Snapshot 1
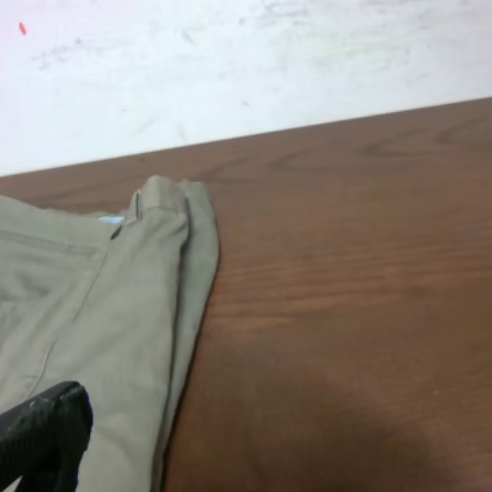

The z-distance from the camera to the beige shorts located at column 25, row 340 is twenty-eight centimetres.
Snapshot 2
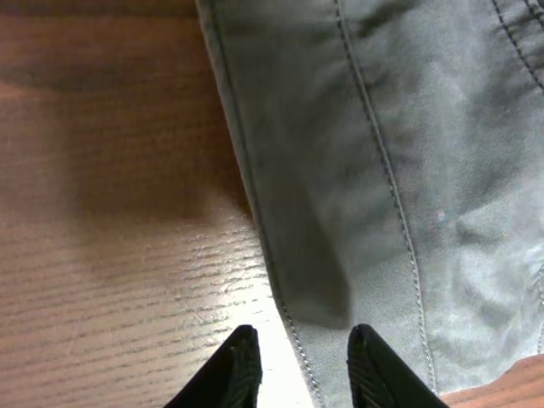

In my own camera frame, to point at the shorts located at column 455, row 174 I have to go up.
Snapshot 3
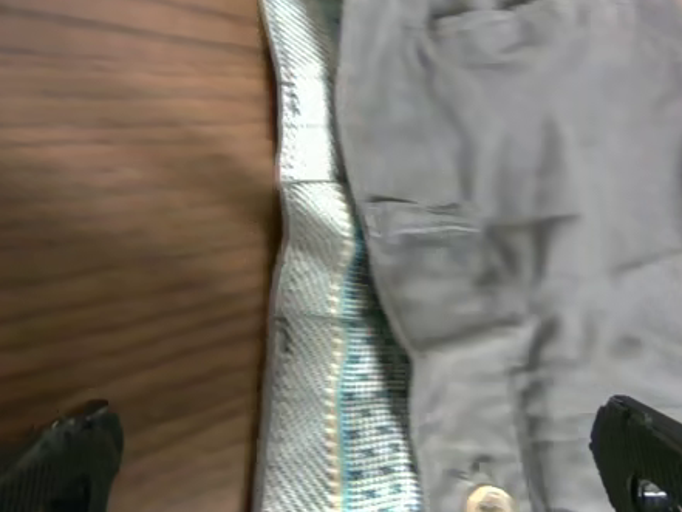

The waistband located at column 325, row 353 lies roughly four centimetres from the fingertips.
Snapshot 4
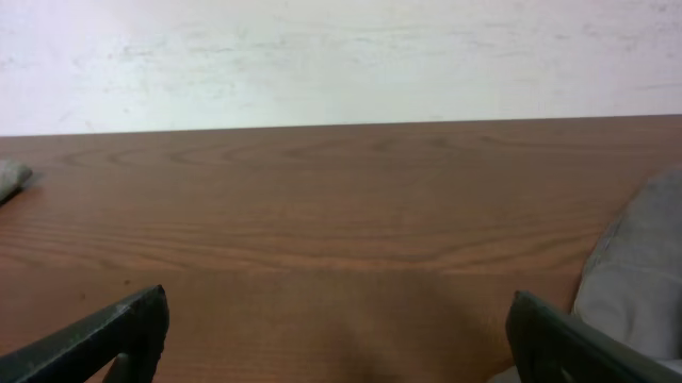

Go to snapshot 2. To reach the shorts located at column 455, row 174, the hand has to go right.
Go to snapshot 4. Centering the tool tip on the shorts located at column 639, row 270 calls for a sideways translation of twenty-six centimetres right.
